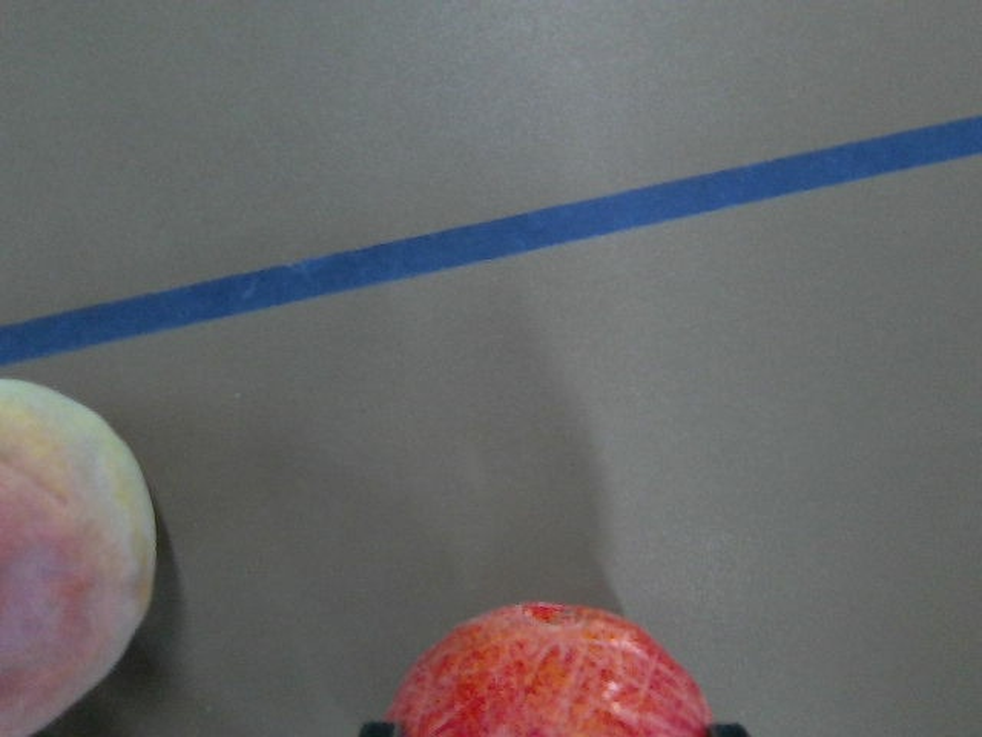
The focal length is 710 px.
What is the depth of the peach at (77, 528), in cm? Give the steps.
Actual size: about 6.1 cm
Endpoints: (77, 403), (77, 699)
Size in pixels = 699 - 403 = 296 px
Distance = focal length * actual size / size in pixels = 710 * 6.1 / 296 = 14.6 cm
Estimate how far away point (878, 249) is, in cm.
19.3
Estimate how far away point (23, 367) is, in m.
0.183
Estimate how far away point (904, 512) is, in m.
0.197
